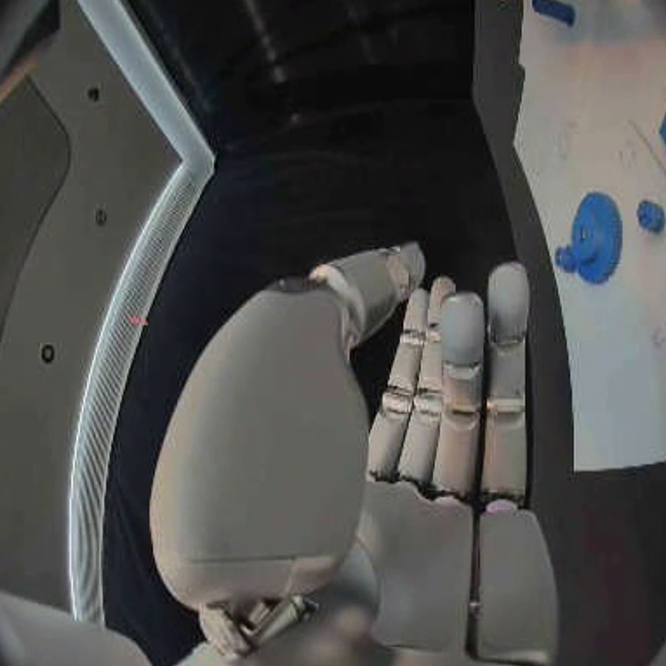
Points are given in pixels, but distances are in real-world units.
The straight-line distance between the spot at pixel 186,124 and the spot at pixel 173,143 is 136mm.
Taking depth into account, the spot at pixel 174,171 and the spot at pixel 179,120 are 280mm apart.
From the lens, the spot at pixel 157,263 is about 1112mm away.
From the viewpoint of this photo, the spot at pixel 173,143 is 1148mm away.
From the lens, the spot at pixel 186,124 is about 1163mm away.
